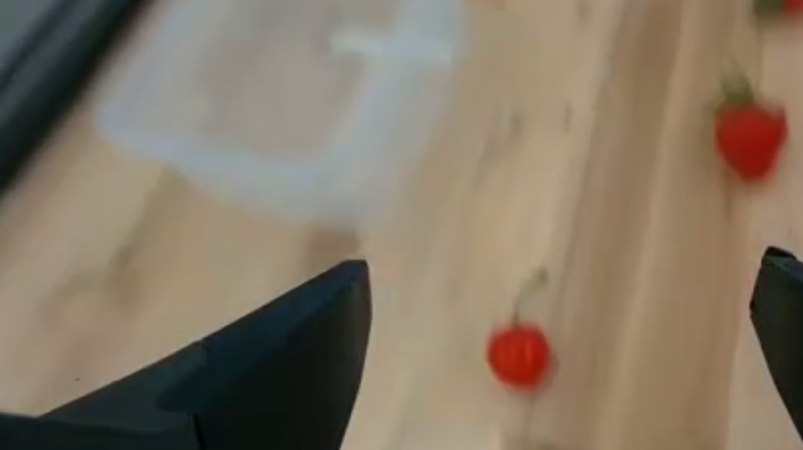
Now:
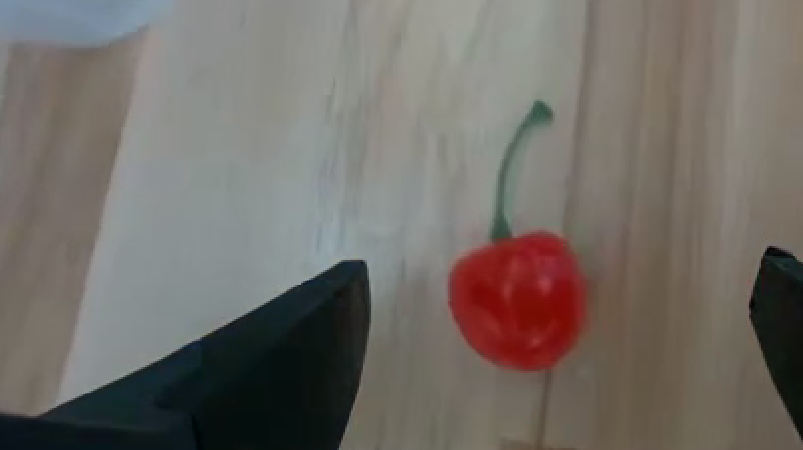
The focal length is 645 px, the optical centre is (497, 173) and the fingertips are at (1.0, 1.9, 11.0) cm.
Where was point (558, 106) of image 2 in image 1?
[551, 271]
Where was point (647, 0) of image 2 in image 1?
[601, 225]
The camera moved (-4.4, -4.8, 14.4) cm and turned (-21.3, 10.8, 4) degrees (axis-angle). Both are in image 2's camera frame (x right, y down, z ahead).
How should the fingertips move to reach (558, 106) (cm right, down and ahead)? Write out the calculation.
Same point in image 1: (551, 271)
Lens distortion: small
With the camera's turn undone = (551, 271) rotated by (21.3, -10.8, -4) degrees = (426, 28)
Disparity in x = 426 - 558 = -132 px
Pixels from centre = 426 - 497 = -71 px
Depth = (focal length * move right - pixels from centre * move ahead) / disparity = (645 * (-4.4) - (-71) * 14.4) / (-132) = (-2838 - (-1022.4)) / (-132) = -1815.6 / (-132) = 13.8 cm
Right of the camera = (x - centre x) * depth / focal length = (558 - 497) * 13.8 / 645 = 1.3 cm
Down from the camera = (y - centre y) * depth / focal length = (106 - 173) * 13.8 / 645 = -1.4 cm
From the fingertips = (right, down, depth) - fingertips = (1.3, -1.4, 13.8) - (1.0, 1.9, 11.0) = (0.3, -3.3, 2.8) cm
Between the fingers? no
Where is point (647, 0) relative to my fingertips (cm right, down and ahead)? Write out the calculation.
Same point in image 1: (601, 225)
Lens distortion: small
With the camera's turn undone = (601, 225) rotated by (21.3, -10.8, -4) degrees = (474, -23)
Disparity in x = 474 - 647 = -173 px
Pixels from centre = 474 - 497 = -23 px
Depth = (focal length * move right - pixels from centre * move ahead) / disparity = (645 * (-4.4) - (-23) * 14.4) / (-173) = (-2838 - (-331.2)) / (-173) = -2506.8 / (-173) = 14.5 cm
Right of the camera = (x - centre x) * depth / focal length = (647 - 497) * 14.5 / 645 = 3.4 cm
Down from the camera = (y - centre y) * depth / focal length = (0 - 173) * 14.5 / 645 = -3.9 cm
From the fingertips = (right, down, depth) - fingertips = (3.4, -3.9, 14.5) - (1.0, 1.9, 11.0) = (2.4, -5.8, 3.5) cm
Between the fingers? no
